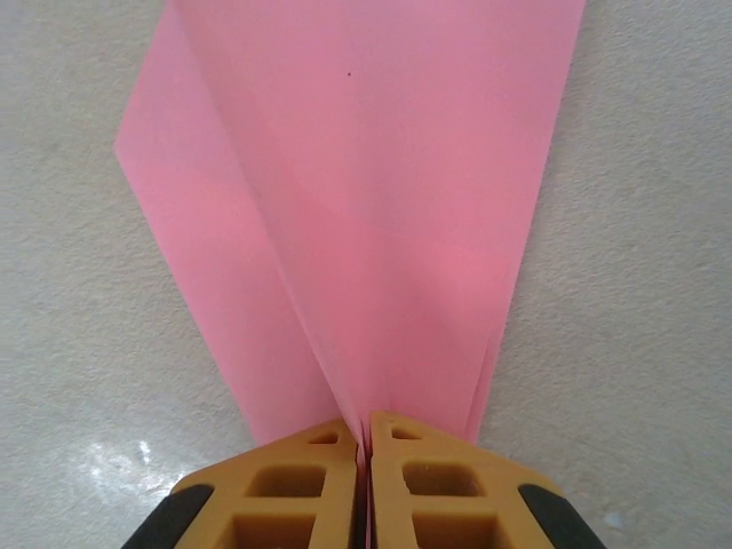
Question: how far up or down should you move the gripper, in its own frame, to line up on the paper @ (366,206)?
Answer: Shift 40 millimeters up.

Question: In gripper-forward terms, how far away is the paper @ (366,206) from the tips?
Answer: Around 28 millimeters forward.

